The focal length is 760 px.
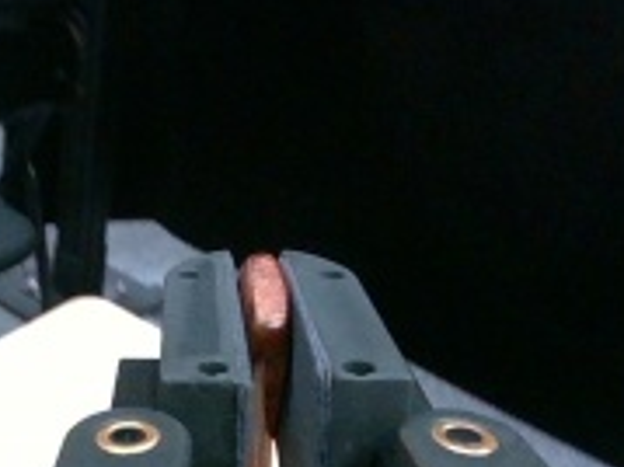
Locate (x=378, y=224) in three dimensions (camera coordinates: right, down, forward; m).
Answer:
(0.112, -0.014, 1.408)

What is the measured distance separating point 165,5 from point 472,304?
31.24 inches

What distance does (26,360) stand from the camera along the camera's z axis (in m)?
0.525

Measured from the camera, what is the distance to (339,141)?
1.399 metres

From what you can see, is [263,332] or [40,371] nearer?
[263,332]

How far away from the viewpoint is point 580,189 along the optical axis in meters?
1.240

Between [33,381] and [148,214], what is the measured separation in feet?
3.834

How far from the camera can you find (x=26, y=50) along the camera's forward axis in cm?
83.4

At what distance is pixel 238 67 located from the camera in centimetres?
144.1

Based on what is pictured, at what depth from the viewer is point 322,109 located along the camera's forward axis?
1.394 metres

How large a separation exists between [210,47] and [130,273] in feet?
1.733

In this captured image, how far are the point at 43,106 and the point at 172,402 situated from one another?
0.922m

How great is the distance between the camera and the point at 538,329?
1332 mm

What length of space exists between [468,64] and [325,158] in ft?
0.969

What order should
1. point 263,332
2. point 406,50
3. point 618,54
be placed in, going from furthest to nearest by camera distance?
point 406,50, point 618,54, point 263,332

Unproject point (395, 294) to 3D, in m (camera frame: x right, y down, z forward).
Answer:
(0.147, 0.114, 1.434)

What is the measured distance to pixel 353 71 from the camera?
135.0cm

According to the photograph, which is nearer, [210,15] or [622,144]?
[622,144]

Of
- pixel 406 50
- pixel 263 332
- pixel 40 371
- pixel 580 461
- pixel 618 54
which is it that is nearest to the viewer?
pixel 263 332

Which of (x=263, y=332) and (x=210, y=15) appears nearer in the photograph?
(x=263, y=332)

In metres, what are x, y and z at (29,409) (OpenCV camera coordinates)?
(-0.190, 0.119, 0.483)

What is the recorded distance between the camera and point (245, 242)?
61.42 inches

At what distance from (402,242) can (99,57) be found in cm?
63.8
